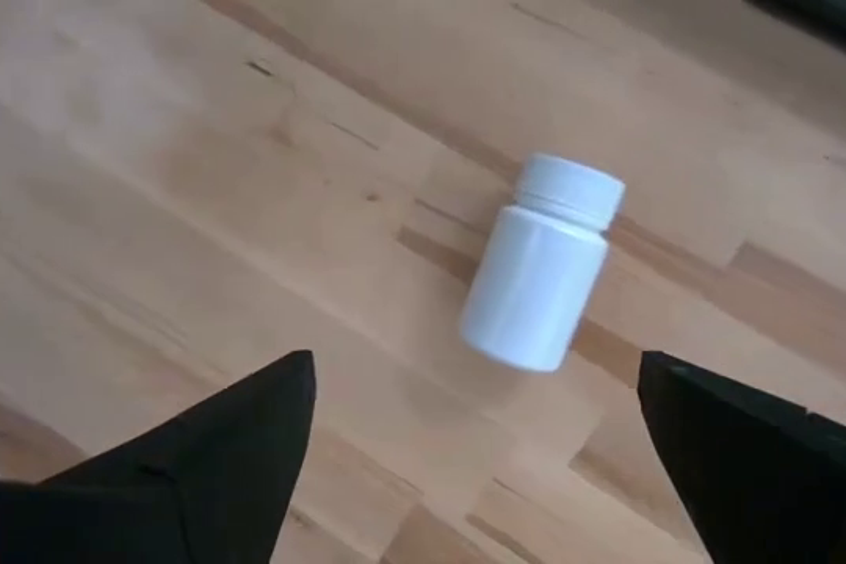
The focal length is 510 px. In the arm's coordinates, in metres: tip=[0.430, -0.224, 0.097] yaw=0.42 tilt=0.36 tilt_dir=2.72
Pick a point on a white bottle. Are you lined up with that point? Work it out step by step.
White bottle: pixel (547, 248)
Spot straight below the gripper: (514, 322)
Error right in the picture ≈ 0.010 m
Error up in the picture ≈ 0.025 m
Picture right, in the arm's axes = (cos(yaw), sin(yaw)) = (cos(0.42), sin(0.42)) = (0.913, 0.408)
Picture up, in the arm's axes = (-sin(yaw), cos(yaw)) = (-0.408, 0.913)
Move = error right × picture right + error up × picture up = 0.010 × (0.913, 0.408) + 0.025 × (-0.408, 0.913) = (-0.001, 0.027) m
Goal = tip + move = (0.430, -0.224) + (-0.001, 0.027) = (0.429, -0.197) m
Distance to move = √((-0.001)² + 0.027²) = 0.027 m
Lined up (within 0.02 m)? 0.027 ≥ 0.02, so no
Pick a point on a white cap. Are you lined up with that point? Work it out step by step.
White cap: pixel (569, 190)
Spot straight below the gripper: (514, 322)
Error right in the picture ≈ 0.017 m
Error up in the picture ≈ 0.043 m
Picture right, in the arm's axes = (cos(yaw), sin(yaw)) = (cos(0.42), sin(0.42)) = (0.913, 0.408)
Picture up, in the arm's axes = (-sin(yaw), cos(yaw)) = (-0.408, 0.913)
Move = error right × picture right + error up × picture up = 0.017 × (0.913, 0.408) + 0.043 × (-0.408, 0.913) = (-0.002, 0.046) m
Goal = tip + move = (0.430, -0.224) + (-0.002, 0.046) = (0.428, -0.178) m
Distance to move = √((-0.002)² + 0.046²) = 0.046 m
Lined up (within 0.02 m)? 0.046 ≥ 0.02, so no
